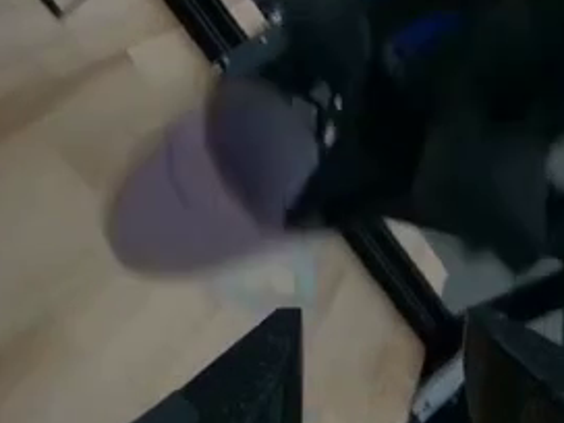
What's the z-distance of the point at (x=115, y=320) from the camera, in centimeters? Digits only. 48.8
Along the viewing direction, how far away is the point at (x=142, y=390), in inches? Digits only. 18.8
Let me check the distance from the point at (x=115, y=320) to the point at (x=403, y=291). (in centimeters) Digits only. 41.6
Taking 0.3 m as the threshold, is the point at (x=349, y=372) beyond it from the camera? yes
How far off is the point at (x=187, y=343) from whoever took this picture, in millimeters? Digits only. 530
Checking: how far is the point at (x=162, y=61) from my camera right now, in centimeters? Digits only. 67.9
